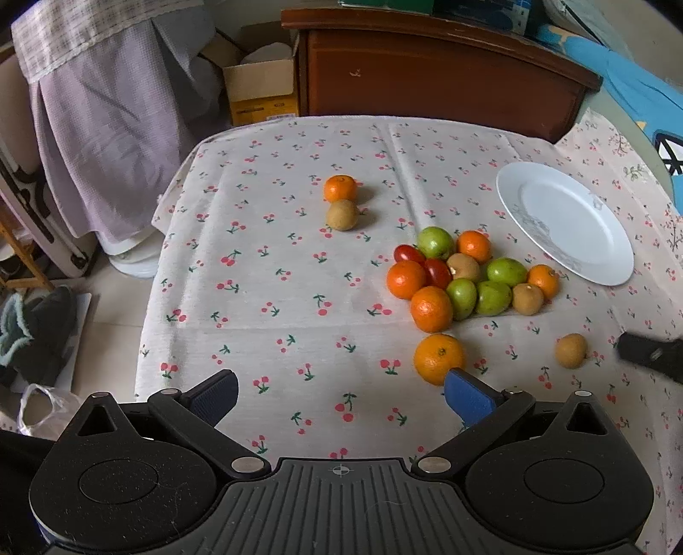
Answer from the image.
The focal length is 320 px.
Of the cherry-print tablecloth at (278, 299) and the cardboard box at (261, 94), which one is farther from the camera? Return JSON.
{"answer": "cardboard box"}
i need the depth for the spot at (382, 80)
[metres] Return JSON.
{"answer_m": 0.363}
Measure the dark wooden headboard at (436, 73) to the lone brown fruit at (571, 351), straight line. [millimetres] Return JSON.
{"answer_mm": 386}
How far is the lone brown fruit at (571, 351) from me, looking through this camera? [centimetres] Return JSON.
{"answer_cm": 19.5}
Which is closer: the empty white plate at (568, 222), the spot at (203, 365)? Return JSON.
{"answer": "spot at (203, 365)"}
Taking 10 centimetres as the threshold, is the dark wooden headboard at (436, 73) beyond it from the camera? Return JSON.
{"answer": true}
